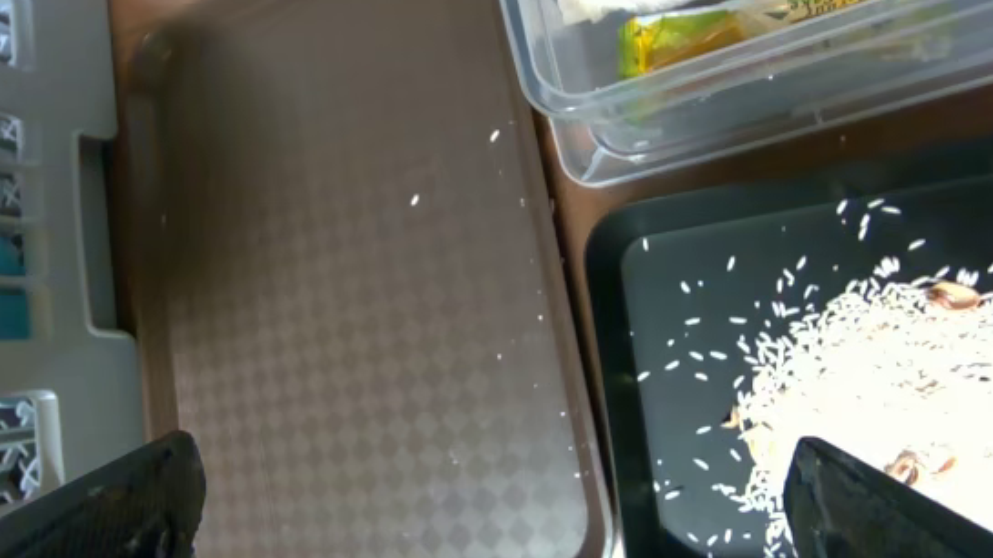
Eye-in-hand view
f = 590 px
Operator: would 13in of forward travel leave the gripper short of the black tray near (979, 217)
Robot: No
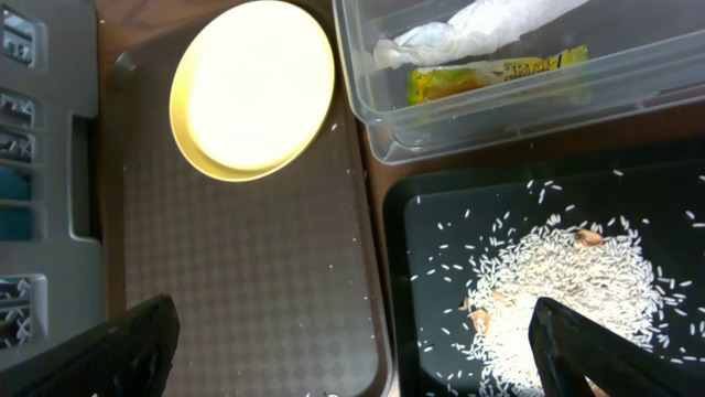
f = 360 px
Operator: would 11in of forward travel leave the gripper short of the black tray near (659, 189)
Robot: No
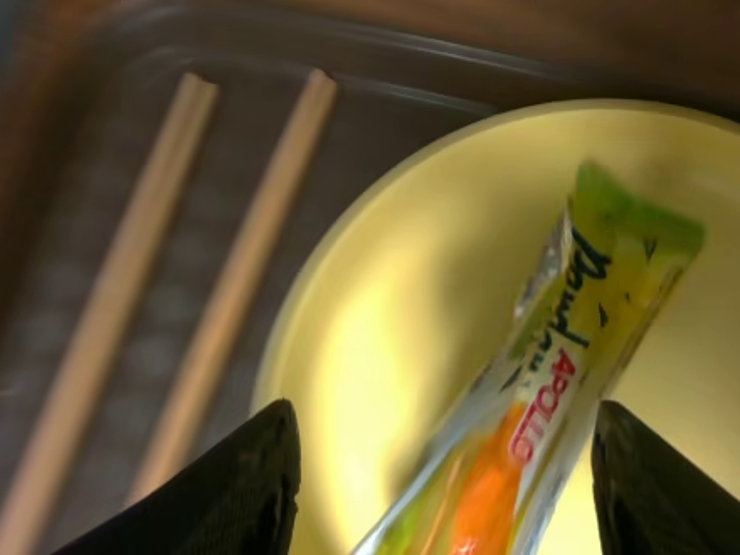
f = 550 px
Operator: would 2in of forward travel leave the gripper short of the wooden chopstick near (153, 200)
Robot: Yes
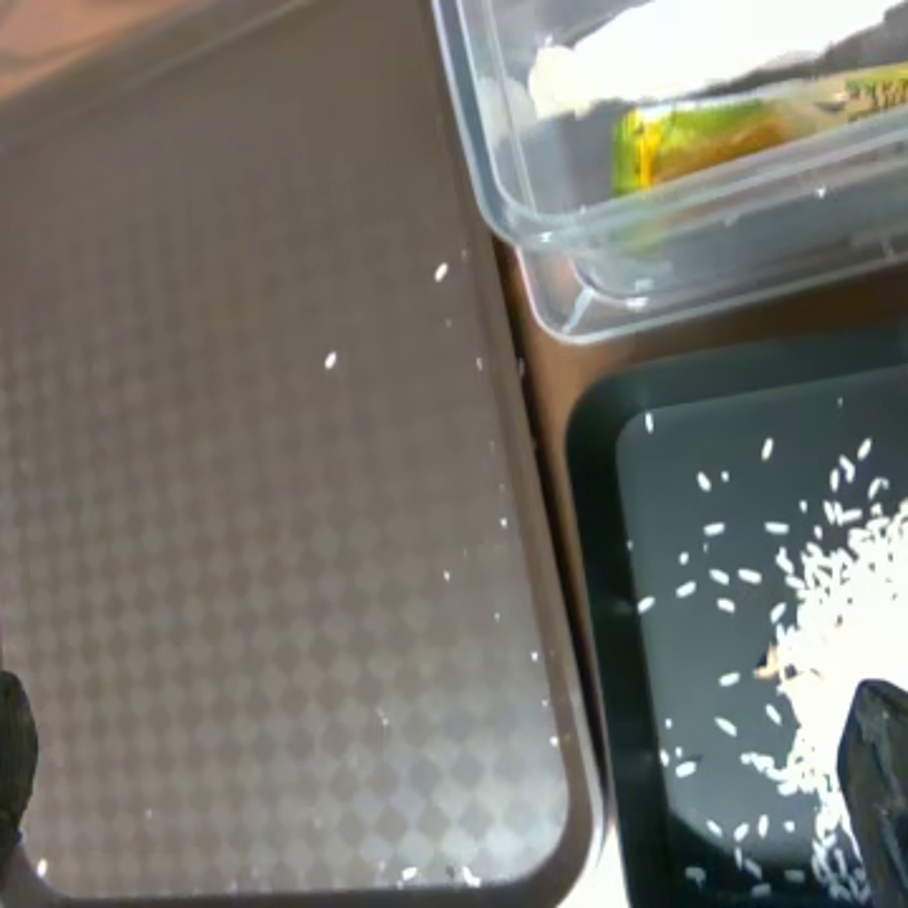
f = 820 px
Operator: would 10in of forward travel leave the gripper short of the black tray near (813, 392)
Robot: No
